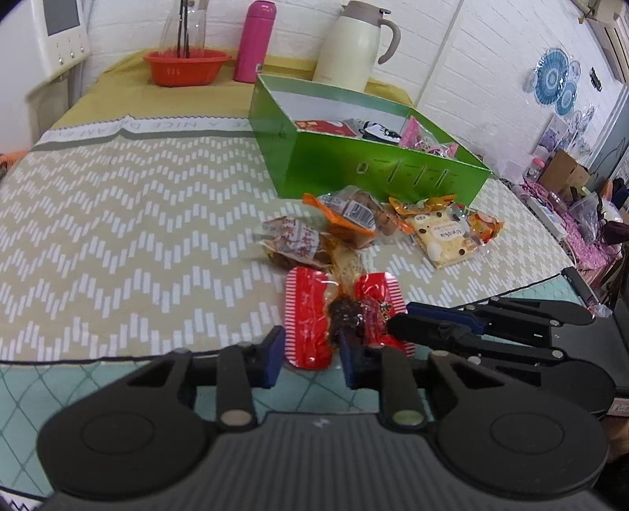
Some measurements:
Prompt: How far is the point at (512, 368) located from the point at (268, 247)? In cm, please. A rough figure will do.
Response: 16

Prompt: Measure how far the point at (289, 38) and the point at (324, 32) are from each other. In cm, please. A rough figure will do.
Response: 9

Prompt: Distance of the point at (289, 38) from the lens? In cm, please. A rough figure will do.
Response: 56

Prompt: need distance the point at (449, 291) to the point at (130, 72)
In cm, please. A rough figure will do.
Response: 74

Prompt: How much greater is the camera distance to the point at (449, 291) than to the point at (268, 247)? In cm, please. A rough figure will do.
Response: 5

Prompt: What's the z-distance of the point at (130, 72) from the camera? In cm, please. A rough figure will do.
Response: 44

